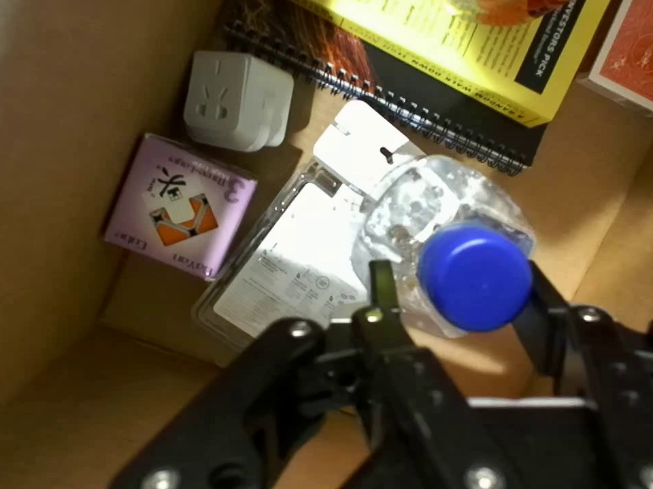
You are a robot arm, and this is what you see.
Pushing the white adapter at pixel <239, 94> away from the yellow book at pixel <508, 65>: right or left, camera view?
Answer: left
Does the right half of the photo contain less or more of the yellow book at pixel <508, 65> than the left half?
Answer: more
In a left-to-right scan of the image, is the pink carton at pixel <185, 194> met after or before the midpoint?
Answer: before
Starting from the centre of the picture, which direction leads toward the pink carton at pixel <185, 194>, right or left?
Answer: left
